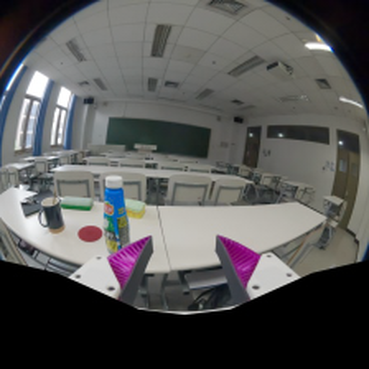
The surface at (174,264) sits 1 ft from the camera.
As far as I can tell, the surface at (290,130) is 13 ft from the camera.
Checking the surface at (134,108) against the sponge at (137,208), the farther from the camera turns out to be the surface at (134,108).
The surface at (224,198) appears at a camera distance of 5 ft.
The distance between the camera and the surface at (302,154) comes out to 12 ft.
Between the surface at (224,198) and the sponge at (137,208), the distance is 4 ft.
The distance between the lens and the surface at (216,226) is 2 ft.
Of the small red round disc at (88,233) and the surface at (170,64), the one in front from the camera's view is the small red round disc at (88,233).
